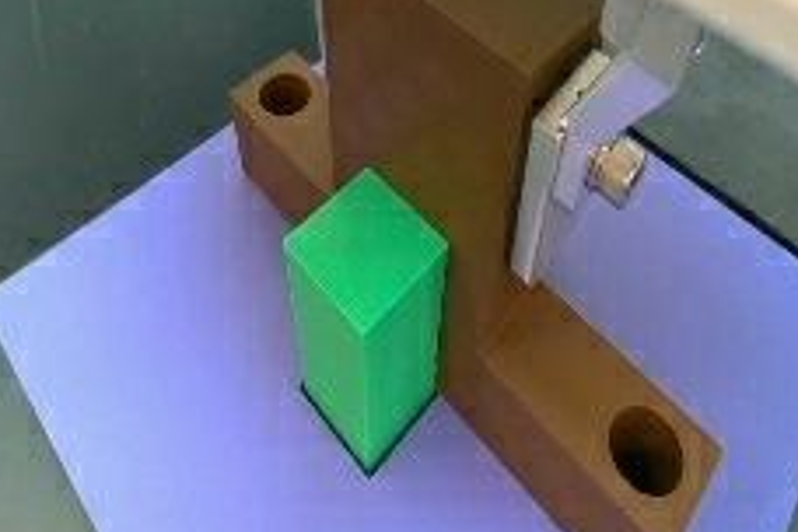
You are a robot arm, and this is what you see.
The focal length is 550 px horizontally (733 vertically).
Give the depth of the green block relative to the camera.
5.0 inches
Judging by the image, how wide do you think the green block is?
1.5 inches
